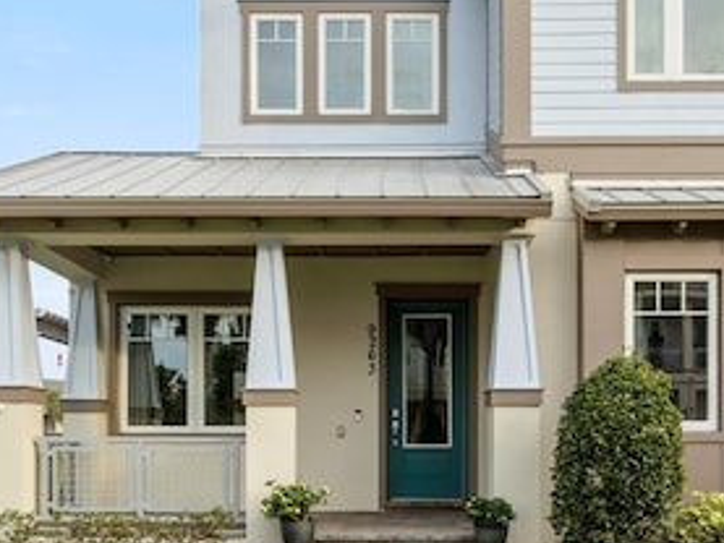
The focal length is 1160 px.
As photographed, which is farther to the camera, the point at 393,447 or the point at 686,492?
the point at 393,447

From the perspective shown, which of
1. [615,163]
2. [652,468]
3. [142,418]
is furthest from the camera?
[142,418]

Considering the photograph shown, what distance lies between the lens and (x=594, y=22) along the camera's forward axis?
41.6 feet

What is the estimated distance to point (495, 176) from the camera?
1310 centimetres

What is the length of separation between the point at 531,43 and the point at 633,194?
2.03 m

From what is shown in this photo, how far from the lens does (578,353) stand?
41.3 ft

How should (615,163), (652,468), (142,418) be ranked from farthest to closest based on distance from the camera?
1. (142,418)
2. (615,163)
3. (652,468)

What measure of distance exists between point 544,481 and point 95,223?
18.0 feet

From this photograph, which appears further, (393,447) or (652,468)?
(393,447)

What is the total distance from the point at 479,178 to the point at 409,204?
1598mm

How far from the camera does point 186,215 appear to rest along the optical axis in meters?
11.9

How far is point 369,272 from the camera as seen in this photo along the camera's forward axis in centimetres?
1461

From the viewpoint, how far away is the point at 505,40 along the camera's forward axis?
12785 millimetres

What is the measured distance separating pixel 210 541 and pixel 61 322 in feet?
27.4

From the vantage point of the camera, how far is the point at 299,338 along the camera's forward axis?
14.7m

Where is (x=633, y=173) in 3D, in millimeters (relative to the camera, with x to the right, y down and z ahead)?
(3035, -1095, 12775)

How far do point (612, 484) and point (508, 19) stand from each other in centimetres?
517

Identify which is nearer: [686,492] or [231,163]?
[686,492]

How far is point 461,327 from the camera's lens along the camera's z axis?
14.8m

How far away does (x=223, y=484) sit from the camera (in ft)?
41.7

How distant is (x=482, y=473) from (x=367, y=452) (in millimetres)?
1759

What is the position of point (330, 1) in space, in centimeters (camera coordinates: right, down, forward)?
(-42, -363, 1527)

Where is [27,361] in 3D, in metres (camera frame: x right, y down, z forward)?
(-3.54, 0.94, 12.45)
